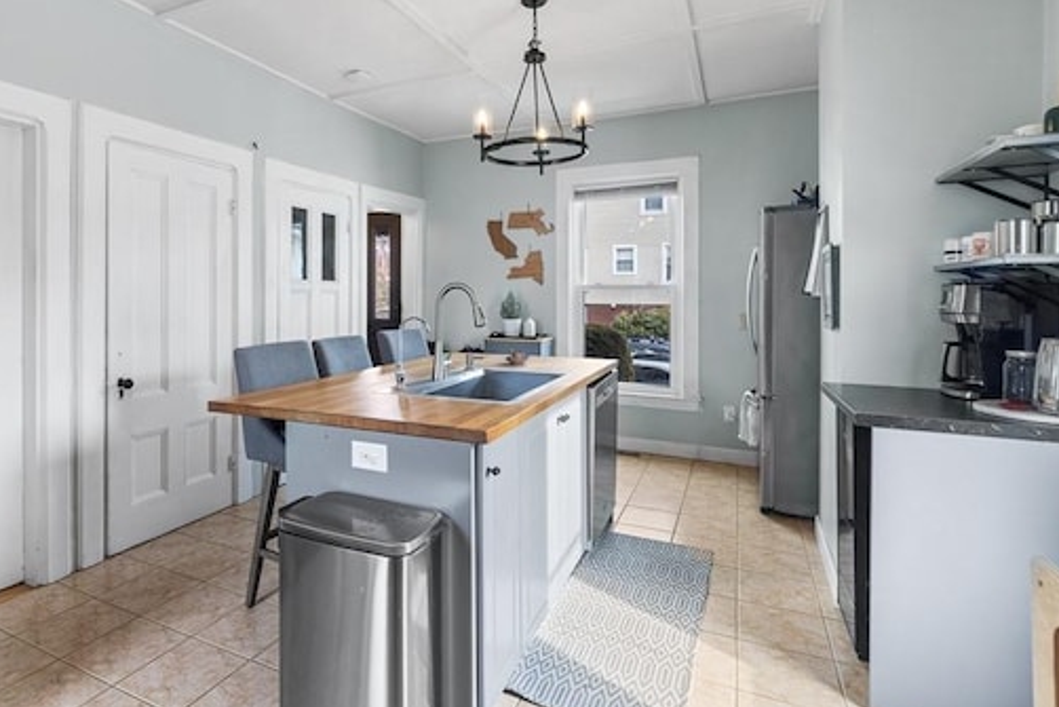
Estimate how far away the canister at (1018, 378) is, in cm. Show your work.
Edges: (1019, 349), (1017, 406)
Physical size ≈ 18.0 cm
Apparent size = √((1019 − 1017)² + (406 − 349)²) = 57 px
Focal length ≈ 580 px
Depth = focal length × physical size ÷ apparent size = 580 × 18.0 ÷ 57 = 183.2 cm
